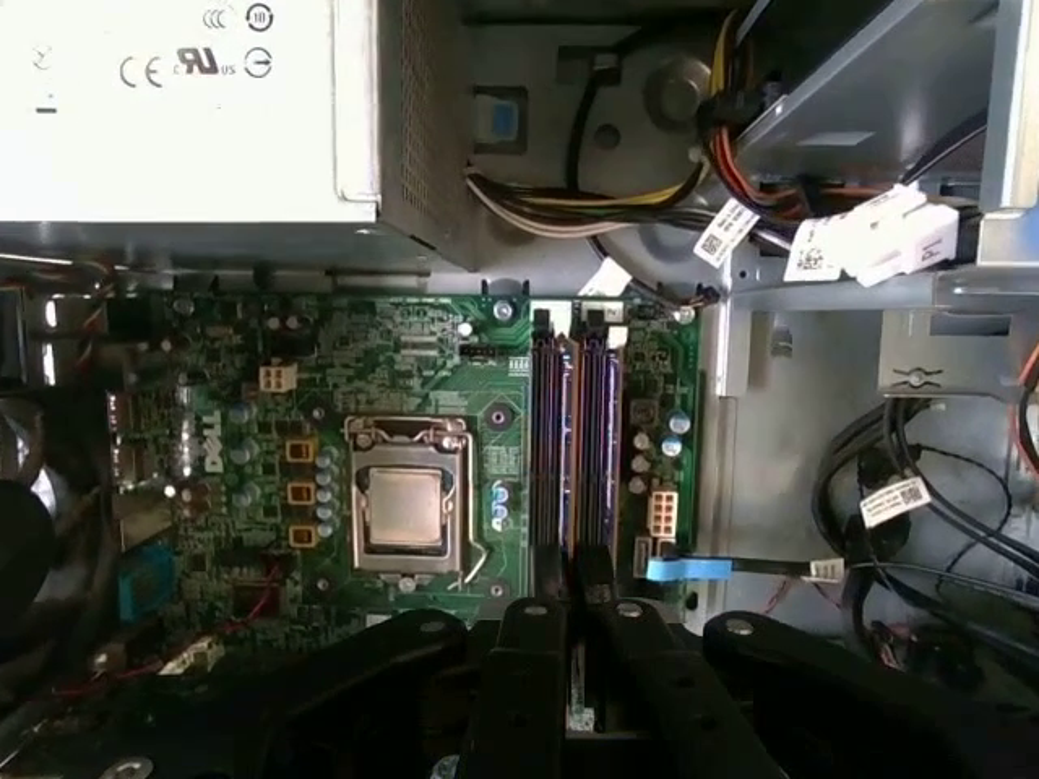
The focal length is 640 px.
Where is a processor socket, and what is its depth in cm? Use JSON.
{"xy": [409, 461], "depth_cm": 26.4}
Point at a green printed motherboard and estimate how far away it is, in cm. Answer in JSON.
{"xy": [327, 445], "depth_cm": 26.8}
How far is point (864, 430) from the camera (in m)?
0.267
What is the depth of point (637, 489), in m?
0.254
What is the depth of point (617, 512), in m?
0.248
